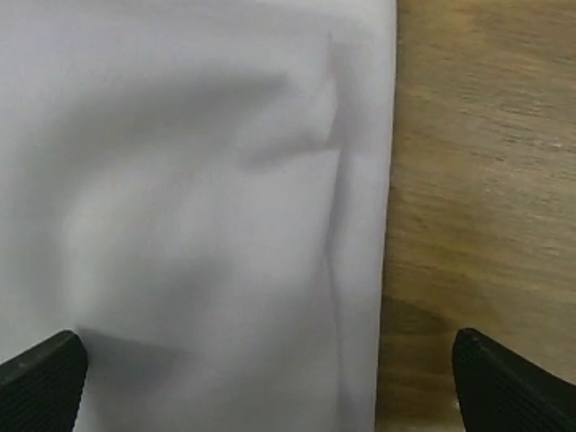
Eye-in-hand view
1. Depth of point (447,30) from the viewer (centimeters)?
14.9 cm
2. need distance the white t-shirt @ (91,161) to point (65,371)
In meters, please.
0.045 m
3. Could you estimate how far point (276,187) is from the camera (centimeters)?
13.9 cm
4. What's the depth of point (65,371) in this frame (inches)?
5.3 in
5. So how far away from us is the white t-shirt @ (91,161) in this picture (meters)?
0.137 m
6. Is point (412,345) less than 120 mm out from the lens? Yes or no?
no
